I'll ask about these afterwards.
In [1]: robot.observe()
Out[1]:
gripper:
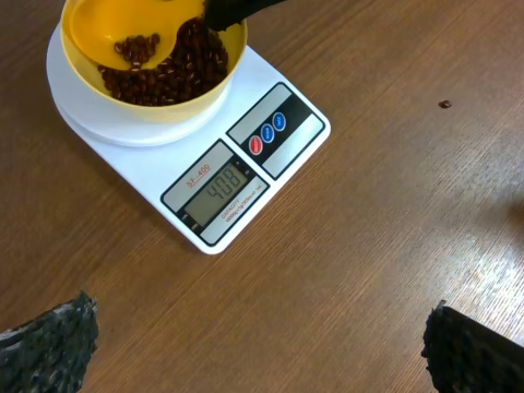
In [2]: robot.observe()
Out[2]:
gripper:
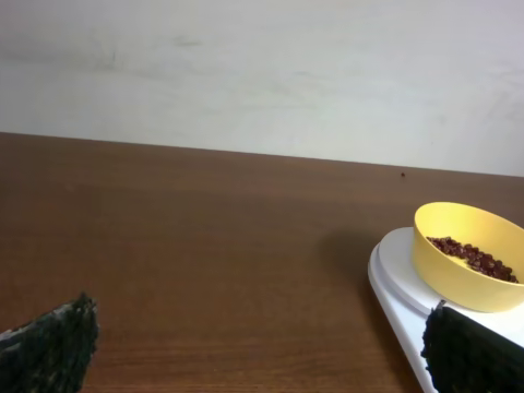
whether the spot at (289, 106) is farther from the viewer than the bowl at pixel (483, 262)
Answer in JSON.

{"estimate": true}

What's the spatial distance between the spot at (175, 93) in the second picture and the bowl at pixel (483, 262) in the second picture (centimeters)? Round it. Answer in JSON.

{"estimate_cm": 48}

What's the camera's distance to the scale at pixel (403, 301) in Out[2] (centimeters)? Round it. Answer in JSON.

{"estimate_cm": 32}

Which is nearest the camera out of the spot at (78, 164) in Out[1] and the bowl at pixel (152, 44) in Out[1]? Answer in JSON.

{"estimate": "bowl at pixel (152, 44) in Out[1]"}

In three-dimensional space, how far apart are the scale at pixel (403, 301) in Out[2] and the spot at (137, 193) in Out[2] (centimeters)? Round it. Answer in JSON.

{"estimate_cm": 34}

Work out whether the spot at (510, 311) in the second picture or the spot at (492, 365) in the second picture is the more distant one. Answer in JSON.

{"estimate": "spot at (510, 311) in the second picture"}

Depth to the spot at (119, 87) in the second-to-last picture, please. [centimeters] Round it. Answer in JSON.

{"estimate_cm": 25}

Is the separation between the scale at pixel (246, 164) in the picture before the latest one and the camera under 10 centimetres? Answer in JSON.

{"estimate": false}

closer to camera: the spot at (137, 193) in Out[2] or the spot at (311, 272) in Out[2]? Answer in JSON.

{"estimate": "spot at (311, 272) in Out[2]"}

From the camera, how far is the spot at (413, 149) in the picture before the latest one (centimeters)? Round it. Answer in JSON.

{"estimate_cm": 32}

